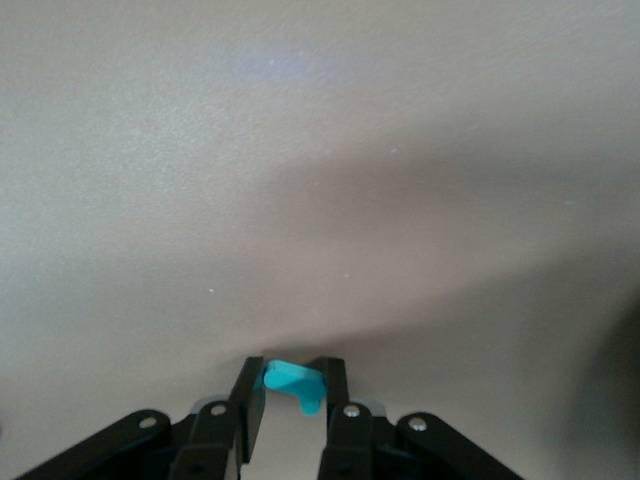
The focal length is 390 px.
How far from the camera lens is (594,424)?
0.15 metres

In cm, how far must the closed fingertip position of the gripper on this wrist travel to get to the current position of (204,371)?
4.1

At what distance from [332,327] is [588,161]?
0.366ft

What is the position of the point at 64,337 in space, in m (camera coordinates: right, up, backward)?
(-0.115, -0.043, -0.170)

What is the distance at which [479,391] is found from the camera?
0.16 meters

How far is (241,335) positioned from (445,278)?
0.282 ft

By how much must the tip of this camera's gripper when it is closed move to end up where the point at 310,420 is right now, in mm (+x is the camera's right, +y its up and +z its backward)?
(6, -18, -4)

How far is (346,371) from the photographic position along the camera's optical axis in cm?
16.1

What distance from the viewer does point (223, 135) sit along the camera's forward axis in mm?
145

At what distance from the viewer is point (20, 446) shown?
186 millimetres

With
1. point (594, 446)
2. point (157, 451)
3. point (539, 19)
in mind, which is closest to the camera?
point (157, 451)

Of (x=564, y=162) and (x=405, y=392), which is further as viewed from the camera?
(x=405, y=392)

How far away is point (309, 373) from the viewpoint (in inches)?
6.01

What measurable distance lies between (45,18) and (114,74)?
31 millimetres

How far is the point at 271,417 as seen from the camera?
0.556 ft

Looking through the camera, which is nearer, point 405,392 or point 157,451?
point 157,451

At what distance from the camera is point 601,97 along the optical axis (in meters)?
0.13

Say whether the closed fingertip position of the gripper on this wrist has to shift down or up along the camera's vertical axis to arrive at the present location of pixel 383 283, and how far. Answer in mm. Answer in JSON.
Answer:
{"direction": "up", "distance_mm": 43}

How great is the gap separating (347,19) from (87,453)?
0.497 feet

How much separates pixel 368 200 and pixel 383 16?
0.06m

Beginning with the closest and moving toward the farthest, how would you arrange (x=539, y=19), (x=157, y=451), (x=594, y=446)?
(x=157, y=451) → (x=539, y=19) → (x=594, y=446)

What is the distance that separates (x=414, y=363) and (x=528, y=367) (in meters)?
0.04

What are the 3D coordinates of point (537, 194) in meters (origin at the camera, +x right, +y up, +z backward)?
(0.078, 0.017, -0.139)

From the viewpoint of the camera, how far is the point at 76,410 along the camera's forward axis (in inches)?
7.03

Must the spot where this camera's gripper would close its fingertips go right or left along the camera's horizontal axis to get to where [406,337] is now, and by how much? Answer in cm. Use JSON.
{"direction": "right", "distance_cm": 4.5}

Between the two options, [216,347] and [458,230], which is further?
[216,347]

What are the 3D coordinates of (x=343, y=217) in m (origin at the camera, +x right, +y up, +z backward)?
(0.008, 0.009, -0.147)
